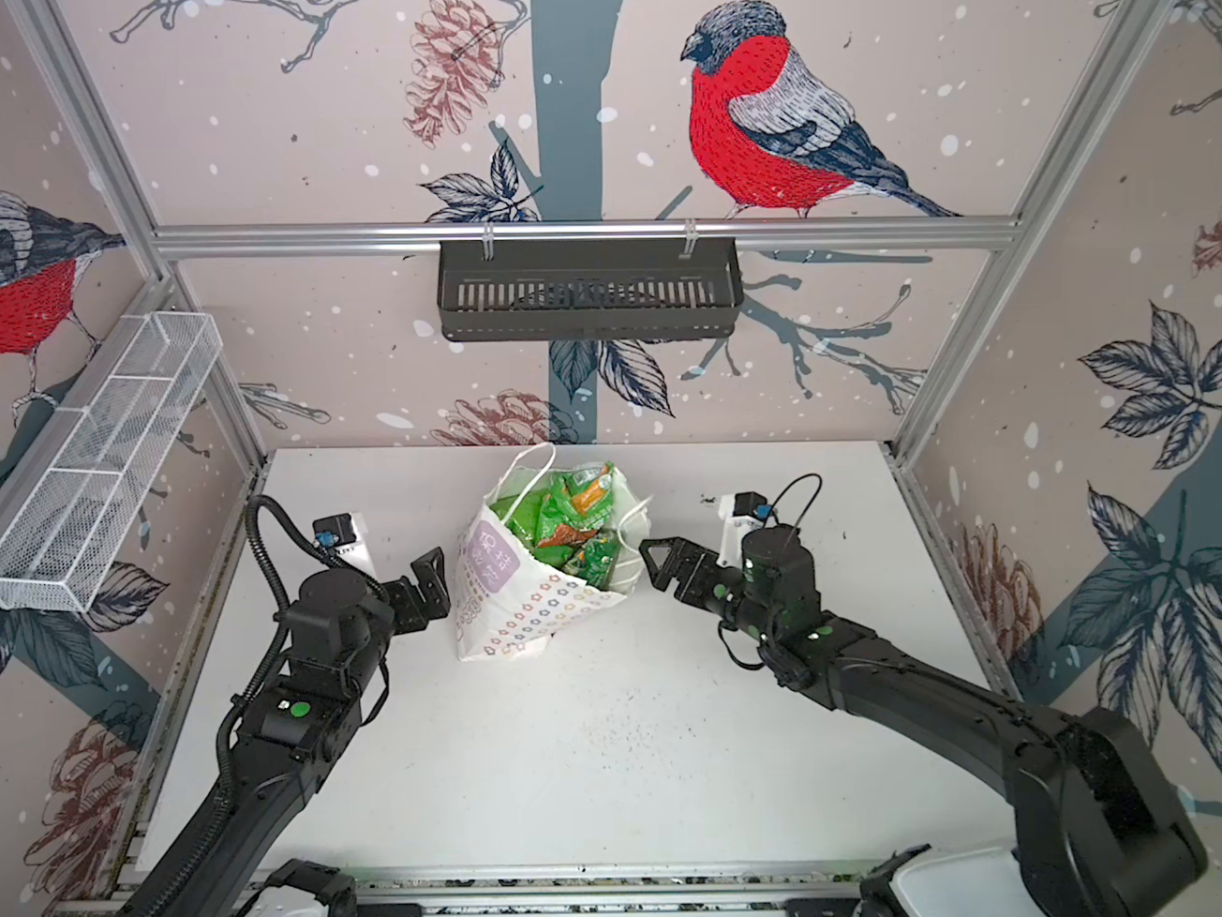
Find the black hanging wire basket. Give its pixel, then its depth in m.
(535, 291), 1.076 m
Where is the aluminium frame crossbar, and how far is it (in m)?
(177, 237), 0.935 m
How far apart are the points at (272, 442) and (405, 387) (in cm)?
28.6
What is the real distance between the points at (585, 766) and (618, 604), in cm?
22.9
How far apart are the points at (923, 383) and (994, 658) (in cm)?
46.2
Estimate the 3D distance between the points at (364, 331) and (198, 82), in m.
0.37
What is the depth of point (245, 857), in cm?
55.0
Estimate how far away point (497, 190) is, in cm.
92.8
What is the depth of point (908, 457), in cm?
125.0
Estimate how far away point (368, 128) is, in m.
0.87
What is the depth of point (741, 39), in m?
0.80
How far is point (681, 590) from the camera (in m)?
0.76
